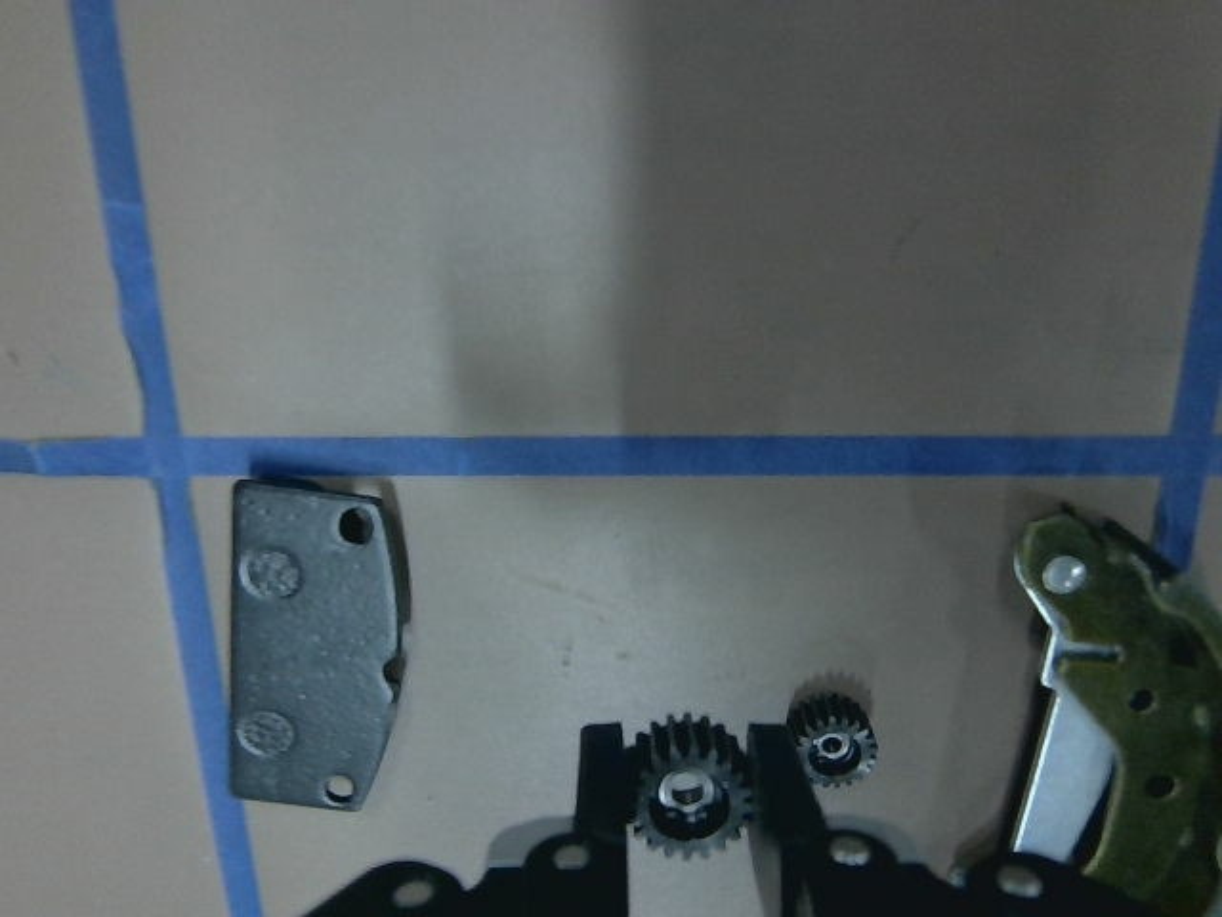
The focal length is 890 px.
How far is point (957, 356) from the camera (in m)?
0.200
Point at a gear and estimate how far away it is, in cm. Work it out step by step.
Position in the image: (694, 791)
Edge pixels: (638, 787), (749, 787)
Span in pixels = 749 − 638 = 111 px
Physical span ≈ 1.7 cm
Depth = focal length × physical span / span in pixels = 890 × 1.7 / 111 = 13.6 cm
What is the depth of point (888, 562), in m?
0.216
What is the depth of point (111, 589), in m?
0.222
